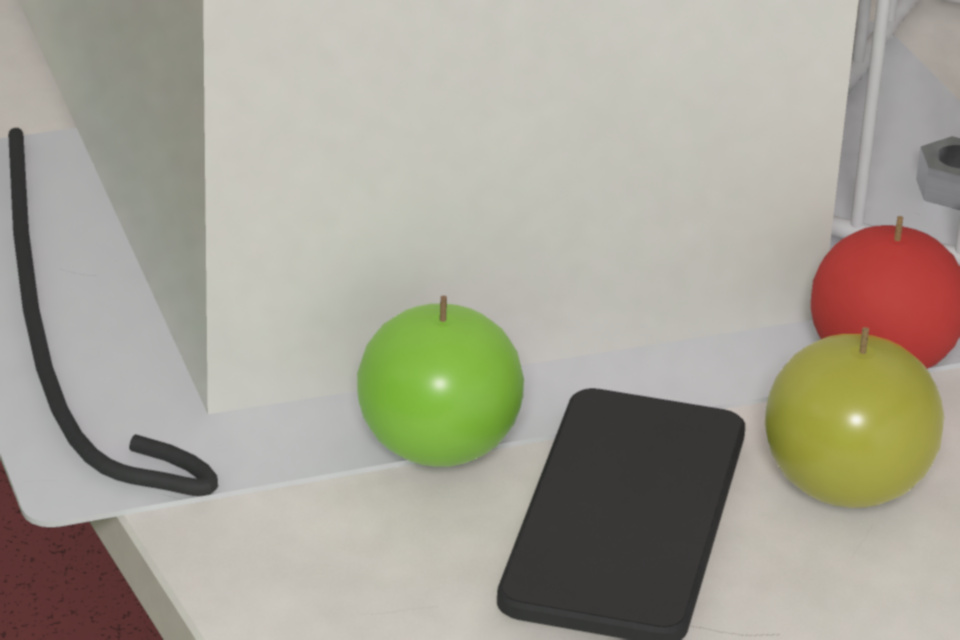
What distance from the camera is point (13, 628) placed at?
2424 mm

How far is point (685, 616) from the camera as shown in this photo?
110.3 cm

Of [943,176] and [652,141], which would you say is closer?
[652,141]

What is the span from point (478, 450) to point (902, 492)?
0.16 m

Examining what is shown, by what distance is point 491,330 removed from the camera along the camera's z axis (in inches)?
46.05

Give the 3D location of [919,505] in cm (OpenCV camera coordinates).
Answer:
(16.6, 7.0, 118.2)

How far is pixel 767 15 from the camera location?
119.6cm

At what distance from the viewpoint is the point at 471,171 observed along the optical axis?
1.19 metres

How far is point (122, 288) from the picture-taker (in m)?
1.28

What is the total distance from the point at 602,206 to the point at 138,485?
212mm

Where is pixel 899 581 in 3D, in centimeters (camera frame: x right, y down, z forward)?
(15.3, 9.6, 114.2)

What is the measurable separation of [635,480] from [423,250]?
0.402ft

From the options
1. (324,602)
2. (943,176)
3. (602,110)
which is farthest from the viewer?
(943,176)

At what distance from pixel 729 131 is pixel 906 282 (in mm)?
91

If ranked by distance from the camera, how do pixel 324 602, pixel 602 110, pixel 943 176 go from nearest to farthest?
pixel 324 602 < pixel 602 110 < pixel 943 176

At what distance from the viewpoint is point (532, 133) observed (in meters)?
1.19

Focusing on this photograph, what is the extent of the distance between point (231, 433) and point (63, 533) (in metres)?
1.36

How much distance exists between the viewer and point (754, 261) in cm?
125.8

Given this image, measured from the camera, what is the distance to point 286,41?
113.3cm

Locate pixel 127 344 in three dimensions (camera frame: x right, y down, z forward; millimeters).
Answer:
(-141, 10, 1249)

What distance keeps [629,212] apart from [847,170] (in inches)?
7.74

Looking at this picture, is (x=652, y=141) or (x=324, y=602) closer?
(x=324, y=602)

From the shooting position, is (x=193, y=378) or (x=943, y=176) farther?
(x=943, y=176)
